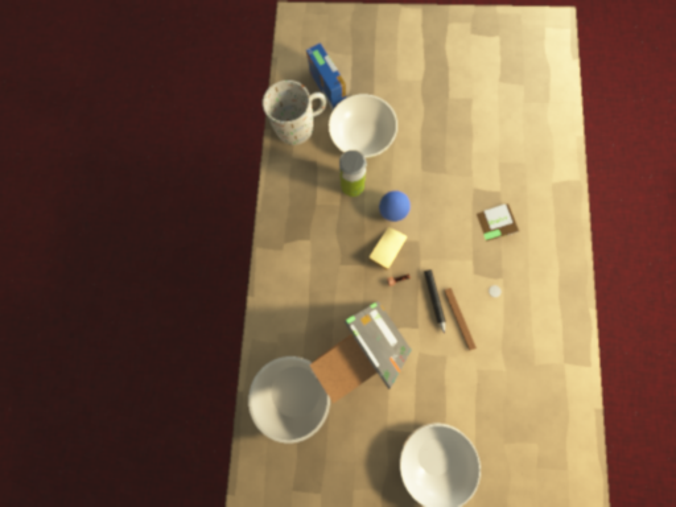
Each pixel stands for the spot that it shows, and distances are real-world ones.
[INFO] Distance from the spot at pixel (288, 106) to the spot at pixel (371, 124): 7.8 inches
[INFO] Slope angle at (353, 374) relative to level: 0 deg
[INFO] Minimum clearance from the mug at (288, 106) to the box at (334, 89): 0.6 inches
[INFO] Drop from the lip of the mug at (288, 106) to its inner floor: 4.2 inches
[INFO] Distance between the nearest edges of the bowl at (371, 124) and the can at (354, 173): 1.1 inches
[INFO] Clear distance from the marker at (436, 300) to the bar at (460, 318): 0.6 inches
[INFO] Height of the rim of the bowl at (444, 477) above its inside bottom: 2.0 inches
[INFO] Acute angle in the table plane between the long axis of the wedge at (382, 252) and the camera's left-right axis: 59 deg
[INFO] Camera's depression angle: 79 deg
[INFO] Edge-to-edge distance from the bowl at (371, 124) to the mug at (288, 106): 0.8 inches
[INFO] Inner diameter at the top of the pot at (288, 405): 5.6 inches
